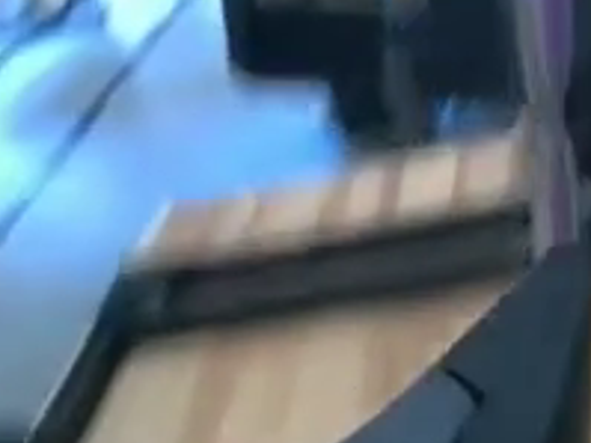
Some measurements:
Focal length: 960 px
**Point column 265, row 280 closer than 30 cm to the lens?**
no

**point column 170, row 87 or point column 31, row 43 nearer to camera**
point column 170, row 87

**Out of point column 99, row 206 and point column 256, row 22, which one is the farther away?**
point column 99, row 206

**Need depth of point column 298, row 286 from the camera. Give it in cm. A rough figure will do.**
72

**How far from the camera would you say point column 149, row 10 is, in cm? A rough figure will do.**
473

